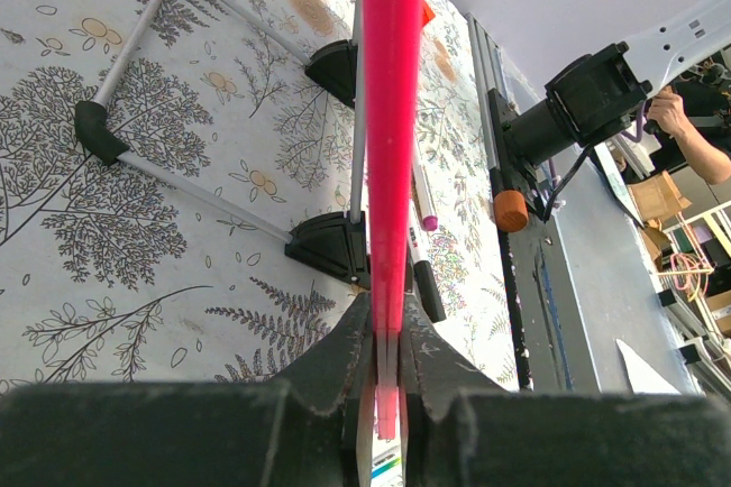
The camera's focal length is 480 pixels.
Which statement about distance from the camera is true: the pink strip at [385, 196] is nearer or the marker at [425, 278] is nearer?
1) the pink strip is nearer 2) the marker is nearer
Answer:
1
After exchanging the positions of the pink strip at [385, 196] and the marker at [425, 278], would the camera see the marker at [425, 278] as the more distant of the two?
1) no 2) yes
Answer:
1
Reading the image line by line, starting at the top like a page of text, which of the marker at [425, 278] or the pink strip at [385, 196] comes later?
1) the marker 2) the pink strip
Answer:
1
